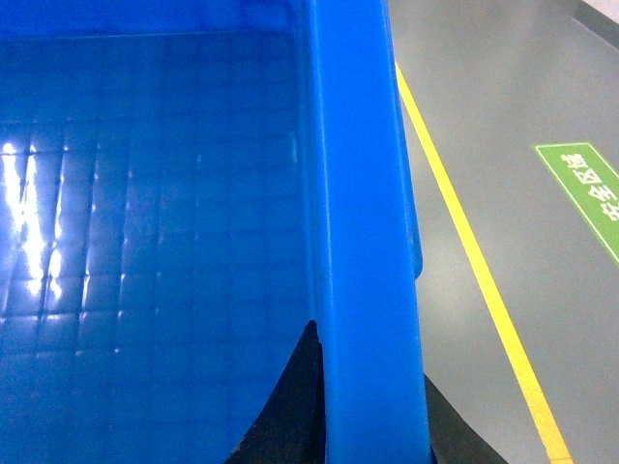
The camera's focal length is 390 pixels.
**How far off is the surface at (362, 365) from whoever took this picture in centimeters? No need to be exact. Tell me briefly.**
It's about 7 centimetres away.

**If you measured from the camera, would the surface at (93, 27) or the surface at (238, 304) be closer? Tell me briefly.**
Pretty sure it's the surface at (238, 304).

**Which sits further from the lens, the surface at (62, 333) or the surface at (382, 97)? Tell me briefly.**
The surface at (62, 333) is farther.

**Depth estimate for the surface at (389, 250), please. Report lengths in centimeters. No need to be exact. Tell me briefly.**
Roughly 7 centimetres.

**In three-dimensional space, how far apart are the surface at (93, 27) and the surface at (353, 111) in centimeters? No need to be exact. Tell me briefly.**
It comes to 27 centimetres.

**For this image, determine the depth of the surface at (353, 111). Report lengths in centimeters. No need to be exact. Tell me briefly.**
7 centimetres or so.

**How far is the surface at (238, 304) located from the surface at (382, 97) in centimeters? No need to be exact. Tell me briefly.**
I get 17 centimetres.

